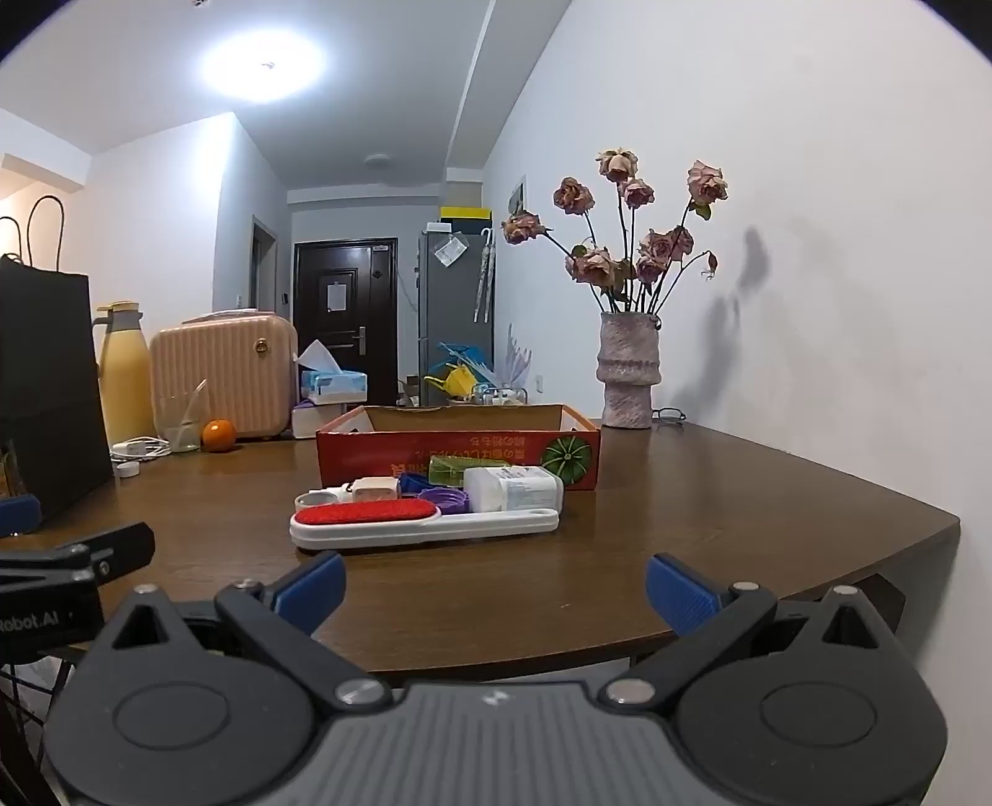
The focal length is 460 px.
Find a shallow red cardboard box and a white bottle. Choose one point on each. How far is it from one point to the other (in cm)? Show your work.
Shallow red cardboard box: pixel (373, 440), depth: about 50.5 cm
White bottle: pixel (494, 488), depth: about 42.1 cm
Gap across the image: about 14.3 cm
Depth gap = 50.5 - 42.1 = 8.4 cm
Total distance = sqrt(gap across the image^2 + depth gap^2) = sqrt(14.3^2 + 8.4^2) = 16.6 cm
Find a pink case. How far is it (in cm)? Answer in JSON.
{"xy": [242, 351], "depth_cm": 75.2}
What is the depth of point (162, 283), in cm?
235.2
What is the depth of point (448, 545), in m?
0.39
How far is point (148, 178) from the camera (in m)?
2.14
